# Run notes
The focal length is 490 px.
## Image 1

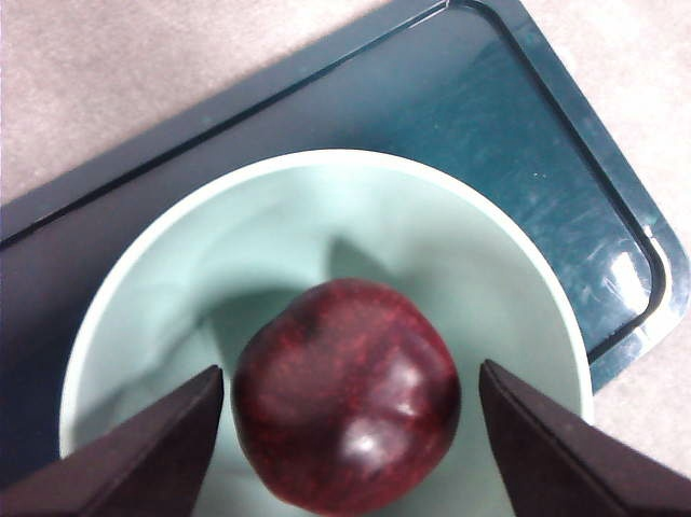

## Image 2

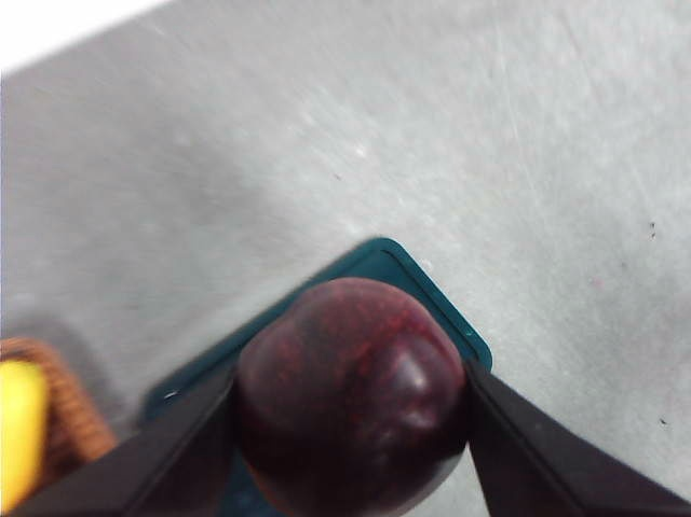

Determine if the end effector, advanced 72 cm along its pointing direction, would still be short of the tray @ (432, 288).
No.
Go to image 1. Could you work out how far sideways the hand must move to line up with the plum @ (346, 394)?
0.3 cm to the left.
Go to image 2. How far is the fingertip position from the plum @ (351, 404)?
About 2.6 cm.
